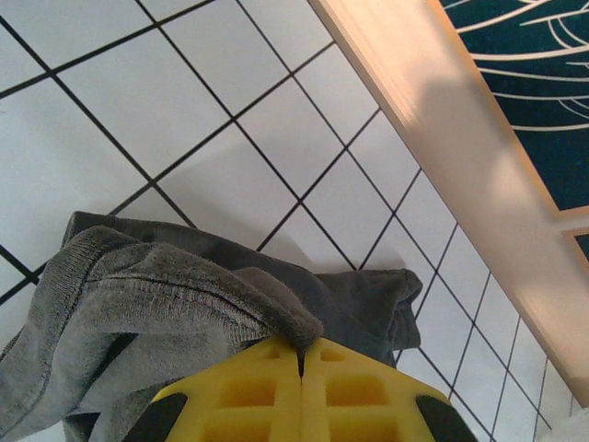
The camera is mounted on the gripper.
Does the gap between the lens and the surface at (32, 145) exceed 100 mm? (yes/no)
Yes.

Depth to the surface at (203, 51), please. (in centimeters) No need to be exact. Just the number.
33

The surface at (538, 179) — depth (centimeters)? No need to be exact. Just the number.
44

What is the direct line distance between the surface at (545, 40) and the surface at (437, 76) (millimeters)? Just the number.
106

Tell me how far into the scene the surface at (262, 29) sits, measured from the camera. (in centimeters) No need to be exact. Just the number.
38

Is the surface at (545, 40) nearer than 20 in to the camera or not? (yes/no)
Yes.

